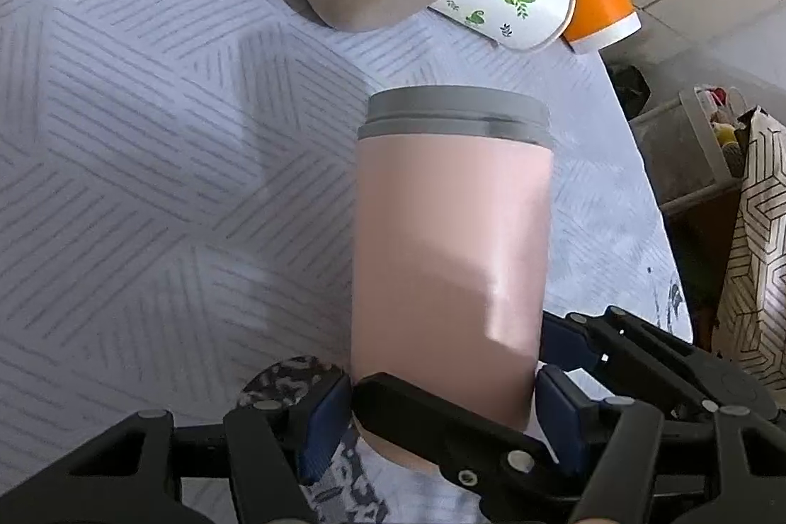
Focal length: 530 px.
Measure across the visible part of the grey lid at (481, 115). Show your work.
Actual size ≈ 4.8 cm
Opposite edges: (368, 110), (548, 119)
Size in pixels = √((548 − 368)² + (119 − 110)²) = 180 px
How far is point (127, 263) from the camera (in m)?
0.139
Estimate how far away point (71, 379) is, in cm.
11.7
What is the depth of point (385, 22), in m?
0.220
